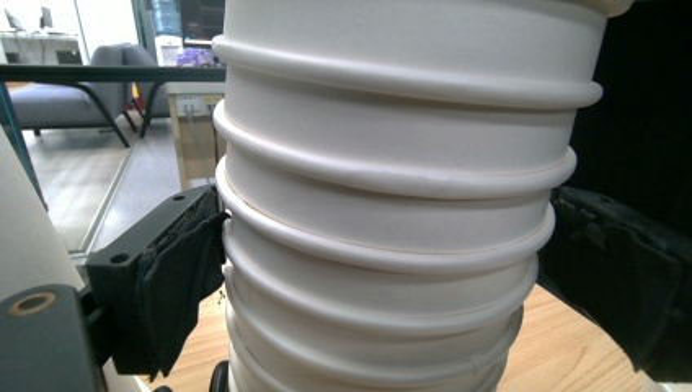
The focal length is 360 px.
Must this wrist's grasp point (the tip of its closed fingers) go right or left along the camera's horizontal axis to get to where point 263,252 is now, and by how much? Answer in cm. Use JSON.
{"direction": "left", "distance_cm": 2.4}

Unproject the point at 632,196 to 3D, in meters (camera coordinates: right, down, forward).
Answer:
(0.722, 0.001, 0.886)

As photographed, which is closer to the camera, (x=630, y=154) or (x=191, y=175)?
(x=630, y=154)

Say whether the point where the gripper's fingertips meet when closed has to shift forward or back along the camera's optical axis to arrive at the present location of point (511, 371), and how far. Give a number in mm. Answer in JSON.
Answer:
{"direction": "forward", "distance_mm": 179}

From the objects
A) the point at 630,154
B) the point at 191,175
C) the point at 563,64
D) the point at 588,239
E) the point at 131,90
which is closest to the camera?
the point at 563,64

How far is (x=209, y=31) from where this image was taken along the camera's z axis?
1.53 m

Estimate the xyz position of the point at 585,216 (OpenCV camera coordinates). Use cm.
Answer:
(5.4, 0.5, 8.0)

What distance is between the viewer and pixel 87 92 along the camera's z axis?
2608 mm

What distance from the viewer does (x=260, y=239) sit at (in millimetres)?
63

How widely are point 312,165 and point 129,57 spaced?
3414 millimetres

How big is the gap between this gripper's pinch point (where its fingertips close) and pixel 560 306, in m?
0.35

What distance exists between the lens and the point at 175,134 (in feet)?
4.50

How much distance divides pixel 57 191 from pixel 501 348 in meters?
2.61

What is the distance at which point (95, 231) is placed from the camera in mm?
1682

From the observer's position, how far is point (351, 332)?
61mm

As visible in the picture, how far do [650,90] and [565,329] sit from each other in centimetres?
79.2

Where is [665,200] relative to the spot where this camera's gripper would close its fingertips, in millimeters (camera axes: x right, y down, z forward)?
(737, 1, 709)

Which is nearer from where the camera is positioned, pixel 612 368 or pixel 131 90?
pixel 612 368

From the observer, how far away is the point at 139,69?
0.93m

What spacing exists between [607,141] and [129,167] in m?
2.67

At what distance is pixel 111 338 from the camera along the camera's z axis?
63 mm

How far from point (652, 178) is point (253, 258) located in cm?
108.2

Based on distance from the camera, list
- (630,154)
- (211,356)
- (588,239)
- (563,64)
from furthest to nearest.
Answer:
1. (630,154)
2. (211,356)
3. (588,239)
4. (563,64)

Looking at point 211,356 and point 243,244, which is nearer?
point 243,244

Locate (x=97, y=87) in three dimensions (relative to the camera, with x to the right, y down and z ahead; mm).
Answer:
(-1904, -833, 2687)

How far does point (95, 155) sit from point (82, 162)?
14.1cm

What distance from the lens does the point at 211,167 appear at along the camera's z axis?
146.4 centimetres
